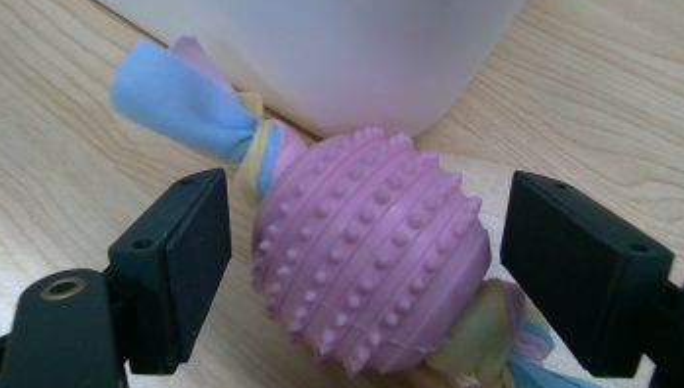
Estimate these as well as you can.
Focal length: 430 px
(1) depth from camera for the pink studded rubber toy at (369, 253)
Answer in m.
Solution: Depth: 0.073 metres.
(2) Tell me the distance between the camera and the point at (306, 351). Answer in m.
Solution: 0.123 metres, roughly.
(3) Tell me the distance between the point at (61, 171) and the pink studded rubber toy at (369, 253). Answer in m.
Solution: It's about 0.118 metres.
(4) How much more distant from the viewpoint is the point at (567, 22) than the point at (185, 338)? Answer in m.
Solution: The gap is 0.115 metres.
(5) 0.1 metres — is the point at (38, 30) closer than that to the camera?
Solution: no
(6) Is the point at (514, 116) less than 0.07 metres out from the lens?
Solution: no
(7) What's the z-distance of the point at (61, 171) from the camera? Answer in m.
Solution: Around 0.138 metres.
